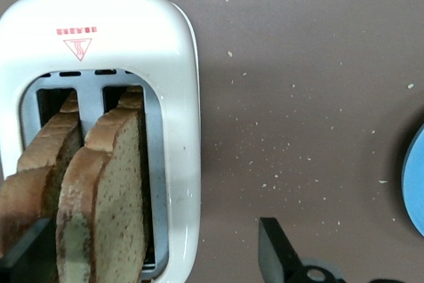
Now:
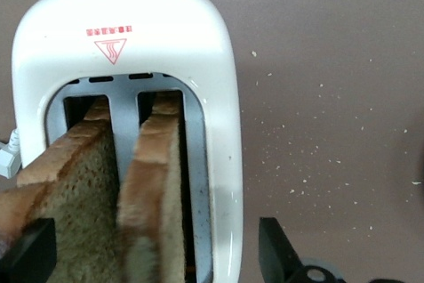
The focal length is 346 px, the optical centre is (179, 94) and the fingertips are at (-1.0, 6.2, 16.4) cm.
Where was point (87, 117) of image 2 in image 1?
[63, 109]
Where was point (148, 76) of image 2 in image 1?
[111, 73]
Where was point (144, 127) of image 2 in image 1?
[100, 119]
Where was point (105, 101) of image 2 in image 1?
[75, 94]
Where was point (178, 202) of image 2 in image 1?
[132, 188]
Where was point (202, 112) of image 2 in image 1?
[159, 106]
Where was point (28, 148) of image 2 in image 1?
[6, 135]
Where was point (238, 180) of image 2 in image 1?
[194, 168]
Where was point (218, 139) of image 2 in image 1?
[173, 131]
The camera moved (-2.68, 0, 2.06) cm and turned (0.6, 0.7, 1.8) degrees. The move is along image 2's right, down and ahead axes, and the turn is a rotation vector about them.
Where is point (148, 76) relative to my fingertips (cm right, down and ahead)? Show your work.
Same point in image 1: (111, 73)
Lens distortion: small
Corrected for the turn = (111, 73) rotated by (-0.6, -0.7, -1.8) degrees = (106, 79)
Parallax in x = 106 - 148 = -42 px
Pixels from centre = 106 - 179 = -73 px
Depth = (focal length · move right - pixels from centre · move ahead) / parallax = (346 · (-2.68) - (-73) · 2.06) / (-42) = (-927.28 - (-150.38)) / (-42) = -776.9 / (-42) = 18.5 cm
Right of the camera = (x - centre x) · depth / focal length = (148 - 179) · 18.5 / 346 = -1.7 cm
Down from the camera = (y - centre y) · depth / focal length = (76 - 94) · 18.5 / 346 = -1.0 cm
From the fingertips = (right, down, depth) - fingertips = (-1.7, -1.0, 18.5) - (-1.0, 6.2, 16.4) = (-0.7, -7.2, 2.1) cm
Would closing now pinch that exact spot? no
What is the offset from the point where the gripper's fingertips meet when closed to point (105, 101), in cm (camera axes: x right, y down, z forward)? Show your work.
Same point in image 1: (75, 94)
Lens distortion: small
Corrected for the turn = (75, 94) rotated by (-0.6, -0.7, -1.8) degrees = (70, 101)
Parallax in x = 70 - 105 = -35 px
Pixels from centre = 70 - 179 = -109 px
Depth = (focal length · move right - pixels from centre · move ahead) / parallax = (346 · (-2.68) - (-109) · 2.06) / (-35) = (-927.28 - (-224.54)) / (-35) = -702.74 / (-35) = 20.1 cm
Right of the camera = (x - centre x) · depth / focal length = (105 - 179) · 20.1 / 346 = -4.3 cm
Down from the camera = (y - centre y) · depth / focal length = (101 - 94) · 20.1 / 346 = 0.4 cm
From the fingertips = (right, down, depth) - fingertips = (-4.3, 0.4, 20.1) - (-1.0, 6.2, 16.4) = (-3.3, -5.8, 3.7) cm
Would closing now pinch that exact spot? no
